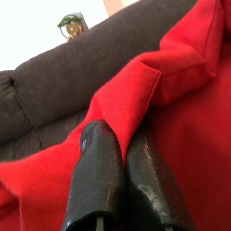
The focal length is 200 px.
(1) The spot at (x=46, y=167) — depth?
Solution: Approx. 9.0 centimetres
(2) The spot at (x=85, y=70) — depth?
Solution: Approx. 55.4 centimetres
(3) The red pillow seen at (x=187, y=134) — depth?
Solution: Approx. 9.7 centimetres
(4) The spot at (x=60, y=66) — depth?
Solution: Approx. 55.8 centimetres
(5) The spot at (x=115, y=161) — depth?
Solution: Approx. 6.1 centimetres
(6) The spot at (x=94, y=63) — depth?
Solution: Approx. 55.0 centimetres
